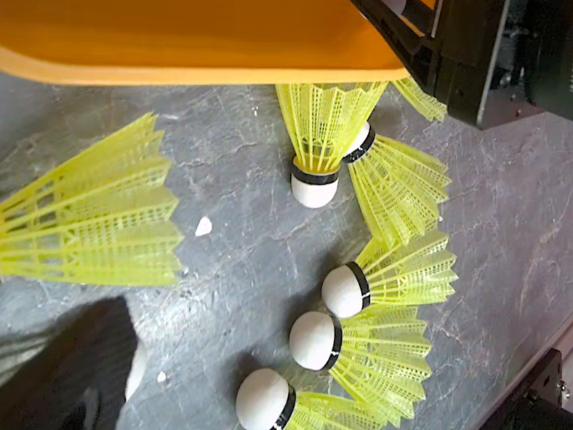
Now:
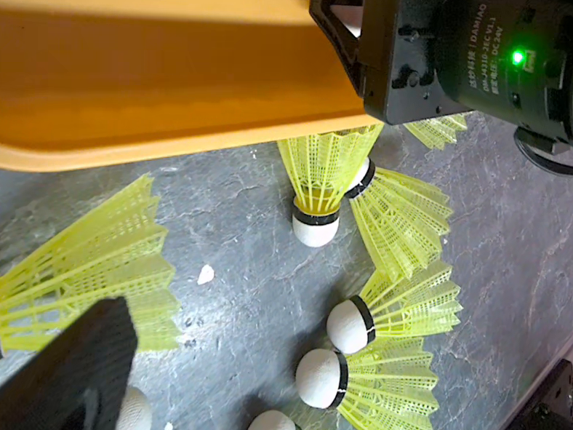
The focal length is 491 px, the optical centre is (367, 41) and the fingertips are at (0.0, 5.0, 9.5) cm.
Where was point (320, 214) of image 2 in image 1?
[320, 173]
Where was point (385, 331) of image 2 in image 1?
[380, 297]
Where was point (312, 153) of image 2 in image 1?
[314, 109]
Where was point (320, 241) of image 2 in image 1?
[318, 202]
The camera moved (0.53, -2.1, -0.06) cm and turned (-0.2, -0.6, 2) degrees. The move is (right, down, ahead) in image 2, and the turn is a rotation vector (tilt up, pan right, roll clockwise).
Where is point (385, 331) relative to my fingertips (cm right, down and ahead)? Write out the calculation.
In image 1: (380, 297)
Lens distortion: small, but non-square pixels can throw off triangulation
Depth ~ 30.1 cm
Right of the camera ~ 1.1 cm
Down from the camera ~ 16.7 cm
Offset = (right, down, depth) - fingertips = (1.1, 16.7, 30.1) - (0.0, 5.0, 9.5) = (1.1, 11.7, 20.6) cm
Between the fingers? no
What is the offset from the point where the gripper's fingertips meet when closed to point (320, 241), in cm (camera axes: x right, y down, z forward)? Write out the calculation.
In image 1: (318, 202)
Lens distortion: small, but non-square pixels can throw off triangulation
Depth ~ 27.6 cm
Right of the camera ~ -2.7 cm
Down from the camera ~ 10.5 cm
Offset = (right, down, depth) - fingertips = (-2.7, 10.5, 27.6) - (0.0, 5.0, 9.5) = (-2.7, 5.5, 18.1) cm
Between the fingers? no
